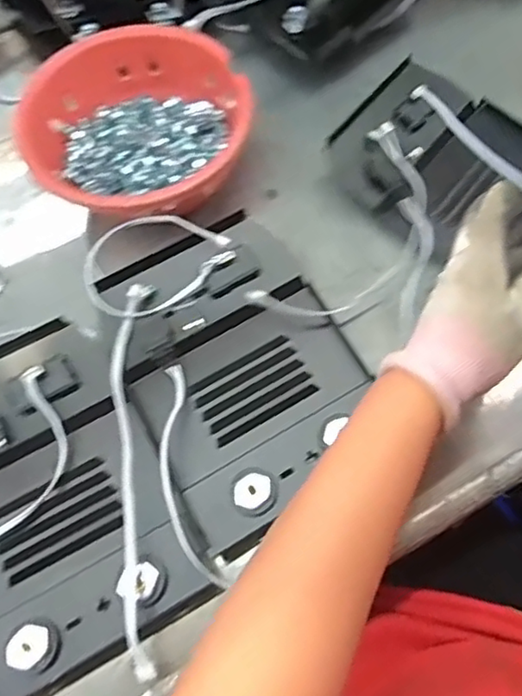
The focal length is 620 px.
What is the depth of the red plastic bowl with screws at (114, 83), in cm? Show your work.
Endpoints: (13, 120), (252, 120)
Actual span ≈ 19.5 cm
Span in the image = 252 - 13 = 239 px
Depth = focal length · actual span / span in the image = 620 · 19.5 / 239 = 50.6 cm
